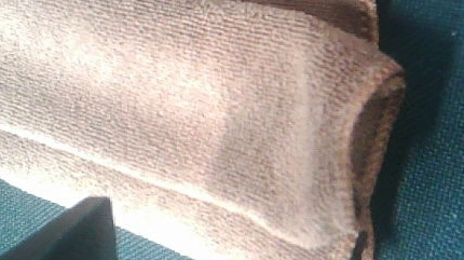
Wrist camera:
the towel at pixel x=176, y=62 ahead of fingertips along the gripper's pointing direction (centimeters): 4
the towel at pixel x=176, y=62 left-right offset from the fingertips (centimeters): left: 3
